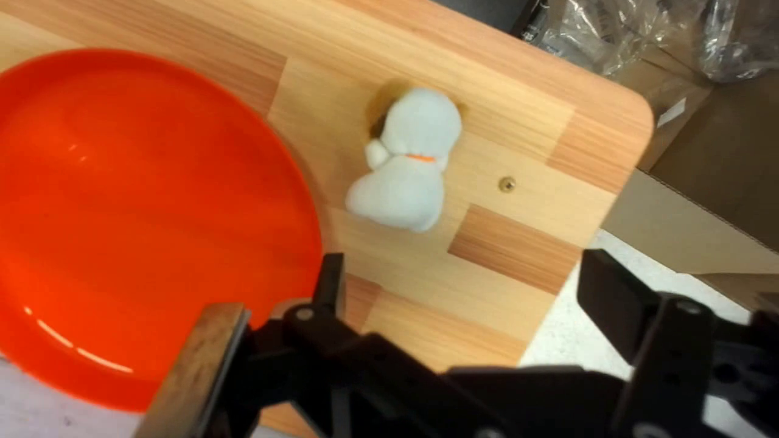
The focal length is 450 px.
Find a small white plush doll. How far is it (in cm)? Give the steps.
Location: (396, 195)
Edge pixels: (386, 224), (435, 91)
Apparent span = √((435 - 386)² + (224 - 91)²) = 142 px
True span ≈ 6.3 cm
Distance from the camera = focal length × true span / apparent span = 450 × 6.3 / 142 = 20.0 cm
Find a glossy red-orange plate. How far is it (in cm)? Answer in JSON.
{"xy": [158, 216], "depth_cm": 23.2}
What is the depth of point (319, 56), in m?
0.213
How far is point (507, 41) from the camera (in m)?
0.209
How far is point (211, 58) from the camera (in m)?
0.215
